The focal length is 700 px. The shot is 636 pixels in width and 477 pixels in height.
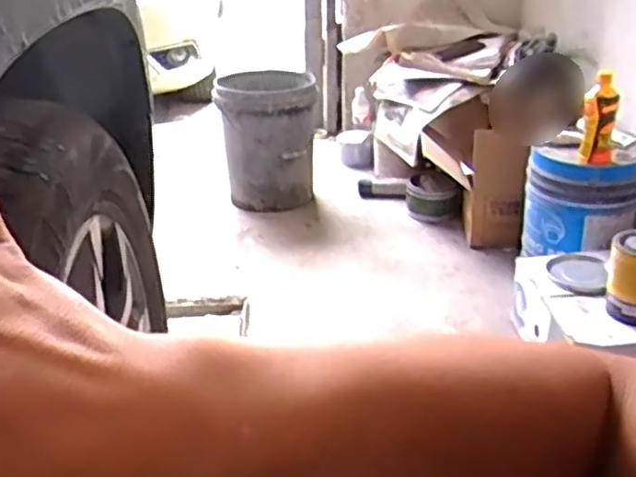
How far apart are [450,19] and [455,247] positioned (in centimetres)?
107.7

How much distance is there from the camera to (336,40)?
2614mm

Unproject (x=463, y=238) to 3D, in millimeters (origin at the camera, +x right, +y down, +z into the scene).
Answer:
(411, 1, 1960)

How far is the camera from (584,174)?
147.4cm

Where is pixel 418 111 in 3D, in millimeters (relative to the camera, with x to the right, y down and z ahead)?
(293, -369, 2031)

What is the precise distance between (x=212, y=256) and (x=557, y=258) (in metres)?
0.929

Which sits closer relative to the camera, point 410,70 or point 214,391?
point 214,391

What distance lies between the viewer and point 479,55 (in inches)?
83.34

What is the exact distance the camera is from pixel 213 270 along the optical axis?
6.171 ft

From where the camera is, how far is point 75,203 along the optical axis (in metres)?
0.615

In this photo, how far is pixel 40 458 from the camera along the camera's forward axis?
0.179m

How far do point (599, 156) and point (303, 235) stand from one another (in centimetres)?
90.0

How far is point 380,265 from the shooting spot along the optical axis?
179.8cm

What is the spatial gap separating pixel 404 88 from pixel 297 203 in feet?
1.581

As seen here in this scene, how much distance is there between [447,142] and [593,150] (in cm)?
65.8

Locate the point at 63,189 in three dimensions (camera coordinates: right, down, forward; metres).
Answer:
(-0.211, -0.041, 0.589)

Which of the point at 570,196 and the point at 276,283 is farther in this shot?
the point at 276,283

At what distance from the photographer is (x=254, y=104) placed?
6.741ft

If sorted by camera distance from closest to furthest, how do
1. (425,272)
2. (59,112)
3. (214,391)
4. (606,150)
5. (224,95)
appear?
(214,391), (59,112), (606,150), (425,272), (224,95)

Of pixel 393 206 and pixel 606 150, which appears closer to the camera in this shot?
pixel 606 150

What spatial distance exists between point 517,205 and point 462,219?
24.3 cm

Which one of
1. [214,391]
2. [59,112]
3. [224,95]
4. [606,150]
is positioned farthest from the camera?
[224,95]

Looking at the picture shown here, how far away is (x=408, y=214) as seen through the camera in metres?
2.143
